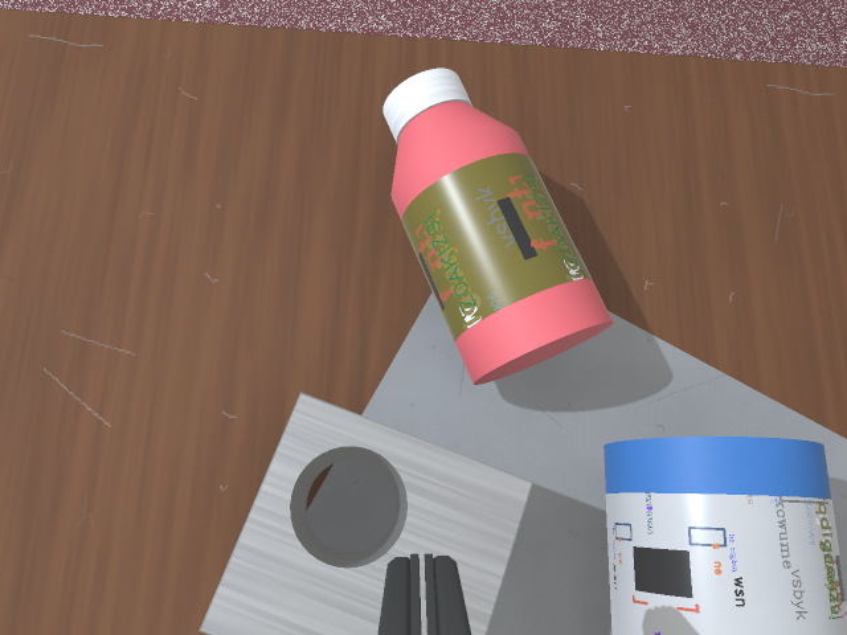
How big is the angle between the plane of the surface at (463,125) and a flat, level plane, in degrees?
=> about 30°
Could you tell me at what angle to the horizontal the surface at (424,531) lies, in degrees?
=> about 0°
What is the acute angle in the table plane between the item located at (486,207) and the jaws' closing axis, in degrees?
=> about 69°
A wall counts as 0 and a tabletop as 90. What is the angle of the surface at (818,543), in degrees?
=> about 66°
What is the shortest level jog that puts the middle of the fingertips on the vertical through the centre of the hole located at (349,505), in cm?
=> about 1.6 centimetres
